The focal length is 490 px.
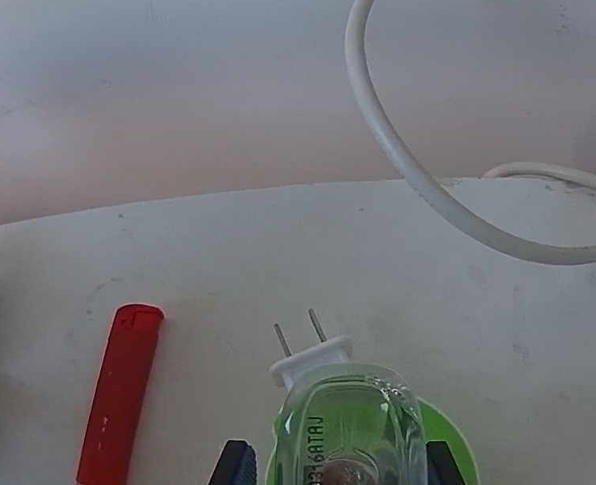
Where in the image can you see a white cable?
(554, 81)

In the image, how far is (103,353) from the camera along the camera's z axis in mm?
191

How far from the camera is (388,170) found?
0.347m

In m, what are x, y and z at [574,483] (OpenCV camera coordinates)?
(0.095, 0.079, 0.133)

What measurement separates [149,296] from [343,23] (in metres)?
0.176

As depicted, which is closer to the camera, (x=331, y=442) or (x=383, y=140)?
(x=331, y=442)

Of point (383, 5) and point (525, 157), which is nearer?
point (383, 5)

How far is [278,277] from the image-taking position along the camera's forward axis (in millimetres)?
195

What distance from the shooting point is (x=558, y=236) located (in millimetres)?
183

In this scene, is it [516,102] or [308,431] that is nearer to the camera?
[308,431]

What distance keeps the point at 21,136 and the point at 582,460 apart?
399 millimetres

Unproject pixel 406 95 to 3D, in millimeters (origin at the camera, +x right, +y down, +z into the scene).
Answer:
(65, -94, 292)

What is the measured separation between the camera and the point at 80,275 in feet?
0.702

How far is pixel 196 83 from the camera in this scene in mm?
295

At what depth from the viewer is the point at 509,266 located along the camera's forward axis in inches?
7.10

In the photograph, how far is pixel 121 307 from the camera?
189mm

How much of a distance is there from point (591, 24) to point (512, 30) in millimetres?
48

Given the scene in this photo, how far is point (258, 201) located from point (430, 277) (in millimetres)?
82
